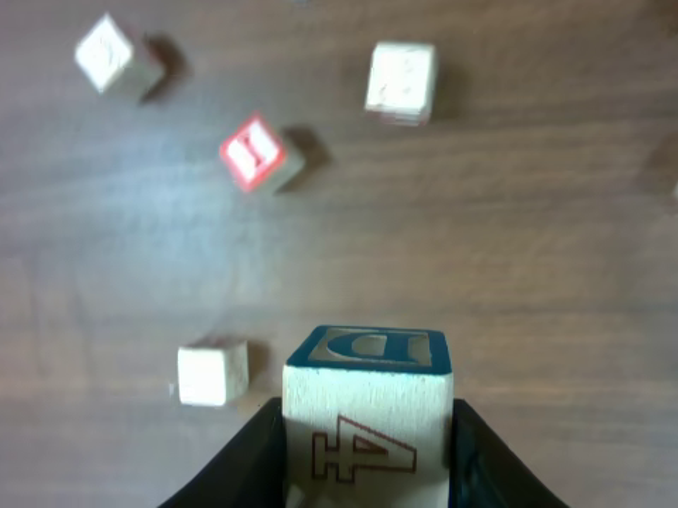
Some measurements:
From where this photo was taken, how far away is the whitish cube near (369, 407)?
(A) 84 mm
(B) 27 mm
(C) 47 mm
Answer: A
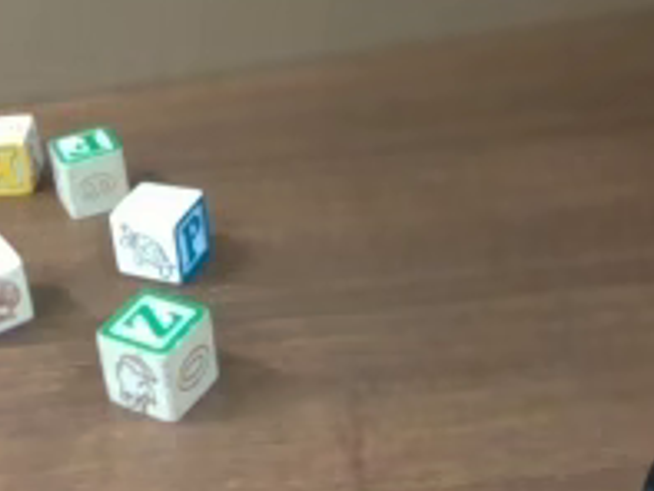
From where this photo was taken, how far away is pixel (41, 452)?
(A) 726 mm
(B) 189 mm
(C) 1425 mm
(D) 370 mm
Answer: D
